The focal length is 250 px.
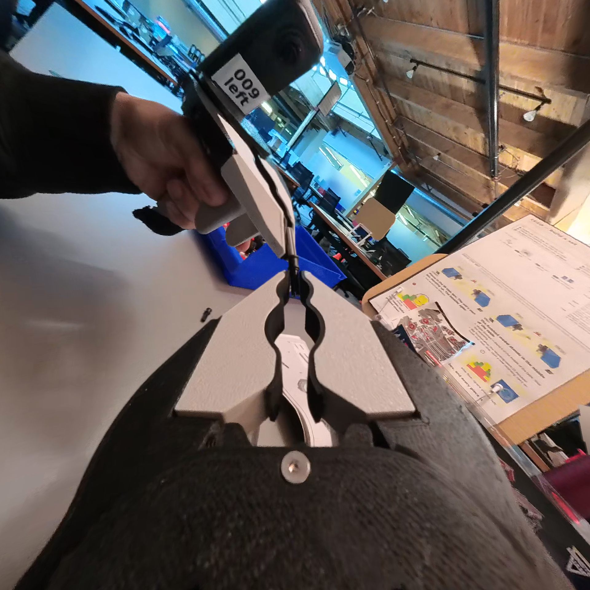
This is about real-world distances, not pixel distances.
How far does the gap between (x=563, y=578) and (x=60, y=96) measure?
0.333 metres

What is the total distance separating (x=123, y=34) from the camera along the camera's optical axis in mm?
1889

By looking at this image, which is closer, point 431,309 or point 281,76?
point 281,76

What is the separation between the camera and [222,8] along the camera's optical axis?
447.8cm

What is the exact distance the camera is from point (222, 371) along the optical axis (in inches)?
2.91

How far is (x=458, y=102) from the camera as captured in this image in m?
4.222

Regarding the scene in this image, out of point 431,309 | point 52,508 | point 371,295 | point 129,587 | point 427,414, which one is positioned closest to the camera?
point 129,587

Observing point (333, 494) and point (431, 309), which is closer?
point (333, 494)

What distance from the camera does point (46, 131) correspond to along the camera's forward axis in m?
0.193

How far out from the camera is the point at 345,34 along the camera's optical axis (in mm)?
4422

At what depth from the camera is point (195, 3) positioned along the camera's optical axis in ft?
14.939

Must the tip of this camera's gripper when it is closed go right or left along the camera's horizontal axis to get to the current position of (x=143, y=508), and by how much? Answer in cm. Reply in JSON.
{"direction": "left", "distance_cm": 2.7}

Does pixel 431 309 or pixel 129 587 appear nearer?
pixel 129 587

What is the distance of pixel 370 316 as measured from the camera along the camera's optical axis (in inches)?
20.64

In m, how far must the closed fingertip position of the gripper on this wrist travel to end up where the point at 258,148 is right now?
0.116

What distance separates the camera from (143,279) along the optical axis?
0.291 meters

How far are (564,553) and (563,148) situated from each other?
952 millimetres

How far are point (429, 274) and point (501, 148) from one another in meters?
5.307

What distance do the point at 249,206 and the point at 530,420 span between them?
0.508 m

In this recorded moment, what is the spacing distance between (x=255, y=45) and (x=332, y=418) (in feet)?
0.774

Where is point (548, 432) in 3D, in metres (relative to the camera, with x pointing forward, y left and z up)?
(1.966, -2.015, -1.090)

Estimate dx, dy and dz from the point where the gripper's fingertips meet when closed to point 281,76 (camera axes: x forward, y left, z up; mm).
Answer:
(40, 11, 156)

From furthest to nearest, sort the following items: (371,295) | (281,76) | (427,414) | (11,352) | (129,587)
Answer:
1. (371,295)
2. (281,76)
3. (11,352)
4. (427,414)
5. (129,587)

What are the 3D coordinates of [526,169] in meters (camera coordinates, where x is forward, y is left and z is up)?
(4.322, -4.048, 2.192)

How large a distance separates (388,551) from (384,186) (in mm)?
2262

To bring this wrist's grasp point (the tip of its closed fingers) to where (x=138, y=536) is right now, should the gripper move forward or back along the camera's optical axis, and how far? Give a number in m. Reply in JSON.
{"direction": "back", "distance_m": 0.112}

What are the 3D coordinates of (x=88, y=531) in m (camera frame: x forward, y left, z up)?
(0.044, 0.037, -0.042)
